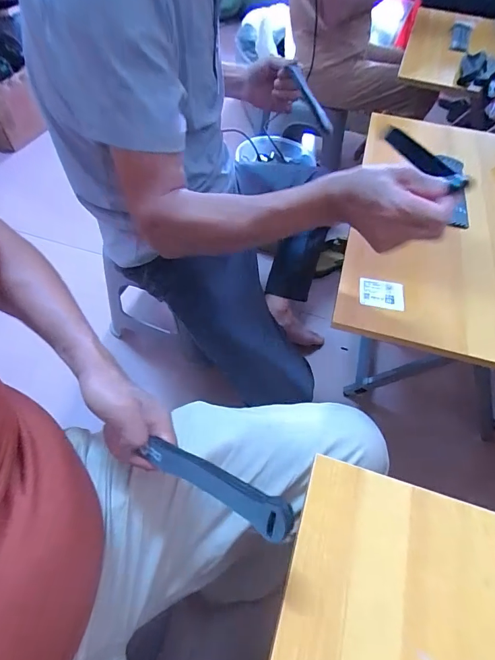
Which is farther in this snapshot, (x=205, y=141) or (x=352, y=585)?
(x=205, y=141)

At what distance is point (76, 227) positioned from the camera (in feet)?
5.528

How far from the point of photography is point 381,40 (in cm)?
160.5

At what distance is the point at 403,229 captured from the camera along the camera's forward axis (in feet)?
1.256

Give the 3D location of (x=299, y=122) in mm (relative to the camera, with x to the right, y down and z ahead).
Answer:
(178, -710, 1309)

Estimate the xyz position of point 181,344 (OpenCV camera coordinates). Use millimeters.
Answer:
(-163, 35, 939)

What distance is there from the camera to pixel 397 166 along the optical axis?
38.6cm

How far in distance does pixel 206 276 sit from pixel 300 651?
0.533 m

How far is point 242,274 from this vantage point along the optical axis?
2.218ft

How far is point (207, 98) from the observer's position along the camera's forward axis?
59.8 centimetres

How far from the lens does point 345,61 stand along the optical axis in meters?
1.197

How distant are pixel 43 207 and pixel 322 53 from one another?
1.246 metres

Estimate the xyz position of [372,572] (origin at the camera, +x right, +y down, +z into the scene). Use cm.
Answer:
(11.0, 21.4, 33.2)

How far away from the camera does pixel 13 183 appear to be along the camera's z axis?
1581mm

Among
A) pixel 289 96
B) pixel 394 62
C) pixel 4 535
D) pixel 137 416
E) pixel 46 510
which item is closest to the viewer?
pixel 4 535

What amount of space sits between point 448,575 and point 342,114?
4.722ft

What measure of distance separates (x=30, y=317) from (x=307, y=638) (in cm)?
38.9

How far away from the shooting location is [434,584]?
1.075ft

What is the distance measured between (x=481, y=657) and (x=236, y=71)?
93.6 cm

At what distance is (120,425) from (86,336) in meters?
0.107

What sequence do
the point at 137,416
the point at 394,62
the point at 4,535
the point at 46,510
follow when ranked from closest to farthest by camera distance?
the point at 4,535, the point at 46,510, the point at 137,416, the point at 394,62

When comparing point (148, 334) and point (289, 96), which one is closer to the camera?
point (289, 96)

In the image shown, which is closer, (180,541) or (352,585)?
(352,585)
